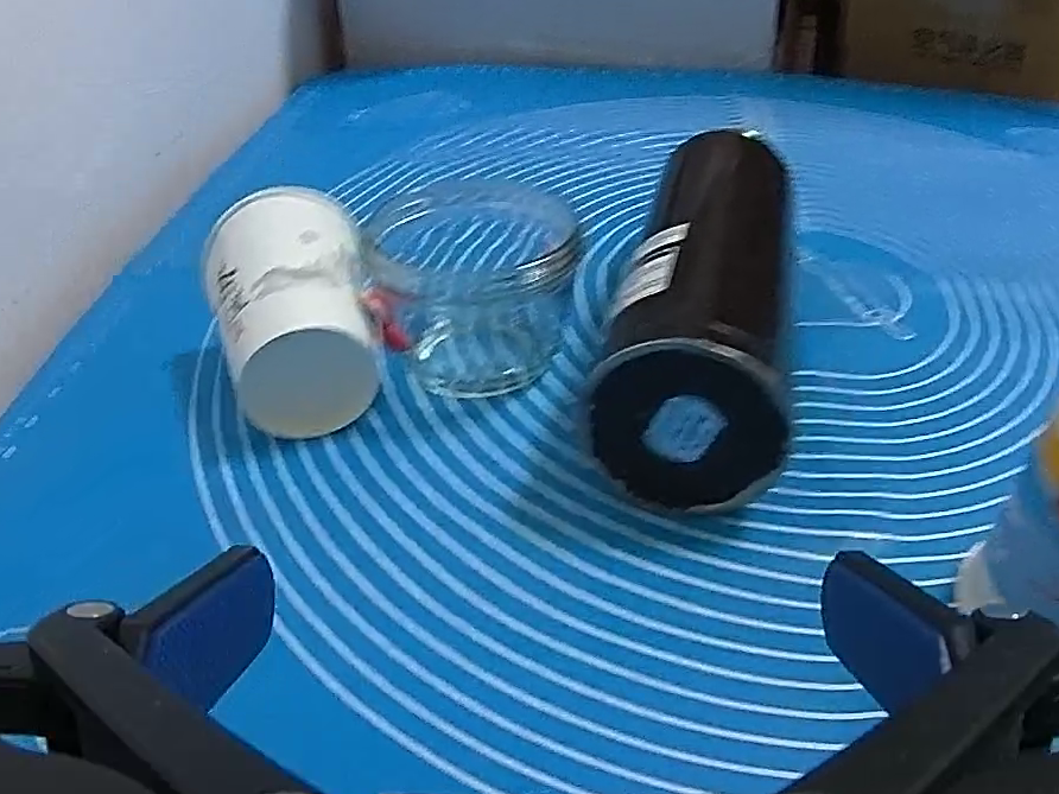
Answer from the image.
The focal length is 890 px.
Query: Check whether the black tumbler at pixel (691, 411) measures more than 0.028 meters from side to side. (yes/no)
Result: Yes.
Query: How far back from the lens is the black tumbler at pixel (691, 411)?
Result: The camera sees the black tumbler at pixel (691, 411) at a depth of 26.7 centimeters.
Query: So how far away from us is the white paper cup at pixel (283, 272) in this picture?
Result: The camera is separated from the white paper cup at pixel (283, 272) by 31.3 centimeters.
